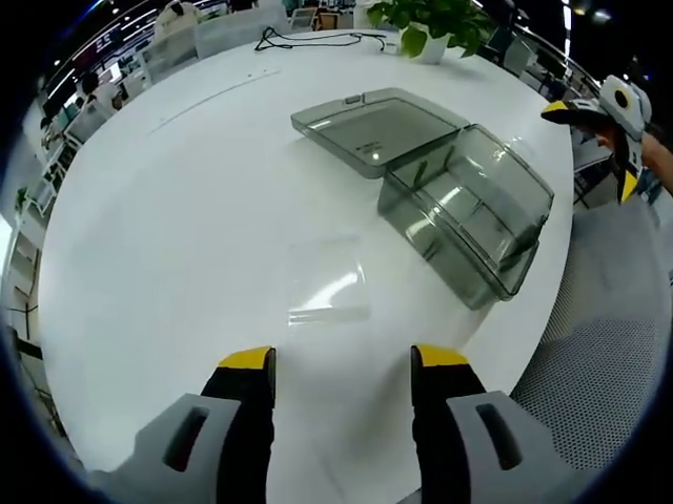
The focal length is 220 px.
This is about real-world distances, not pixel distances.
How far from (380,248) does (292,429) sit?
0.138 metres

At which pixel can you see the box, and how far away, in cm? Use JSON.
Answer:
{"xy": [468, 210], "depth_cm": 17.7}

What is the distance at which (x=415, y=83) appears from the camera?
1.037 feet

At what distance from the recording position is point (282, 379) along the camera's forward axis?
0.115 meters

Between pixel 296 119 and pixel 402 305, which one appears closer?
pixel 402 305

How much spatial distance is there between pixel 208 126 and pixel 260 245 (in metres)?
0.218

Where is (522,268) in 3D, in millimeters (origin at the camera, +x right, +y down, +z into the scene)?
(118, 11, 109)

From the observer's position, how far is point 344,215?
16.8 centimetres

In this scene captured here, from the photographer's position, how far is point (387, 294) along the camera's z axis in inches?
5.61

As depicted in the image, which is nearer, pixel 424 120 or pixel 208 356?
pixel 208 356

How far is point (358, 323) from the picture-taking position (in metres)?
0.133

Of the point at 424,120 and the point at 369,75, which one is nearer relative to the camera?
the point at 424,120

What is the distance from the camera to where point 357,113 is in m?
0.201

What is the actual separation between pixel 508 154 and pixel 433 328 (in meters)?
0.192

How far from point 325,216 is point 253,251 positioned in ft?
0.195

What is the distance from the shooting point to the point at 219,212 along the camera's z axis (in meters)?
0.165

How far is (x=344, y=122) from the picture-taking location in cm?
18.9

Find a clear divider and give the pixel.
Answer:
[328,277]

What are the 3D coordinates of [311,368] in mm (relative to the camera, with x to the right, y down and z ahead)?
(-18, 71, 120)
